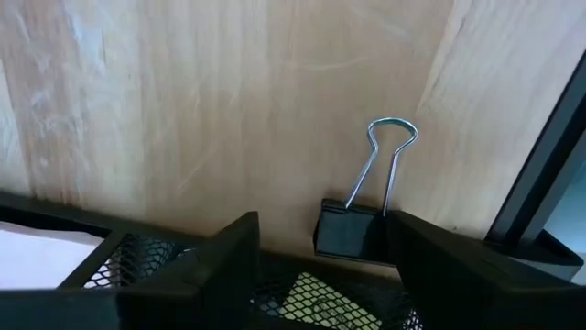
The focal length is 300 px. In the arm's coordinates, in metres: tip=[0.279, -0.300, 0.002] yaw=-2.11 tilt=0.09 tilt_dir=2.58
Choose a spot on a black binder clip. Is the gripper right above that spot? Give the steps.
Black binder clip: at (351, 234)
Where the gripper would land: (322, 219)
Offset right in the picture: about 0.010 m
Offset up in the picture: about -0.006 m
Picture right, in the arm's axes = (cos(yaw), sin(yaw)) = (cos(-2.11), sin(-2.11)) = (-0.513, -0.858)
Picture up, in the arm's axes = (-sin(yaw), cos(yaw)) = (0.858, -0.513)
Move = offset right * picture right + offset up * picture up = 0.010 * (-0.513, -0.858) + (-0.006) * (0.858, -0.513) = (-0.010, -0.006) m
New position = tip + move = (0.279, -0.300) + (-0.010, -0.006) = (0.269, -0.306) m
Distance to move = sqrt((-0.010)^2 + (-0.006)^2) = 0.012 m
Lined up (within 0.02 m)? 0.012 < 0.02, so yes
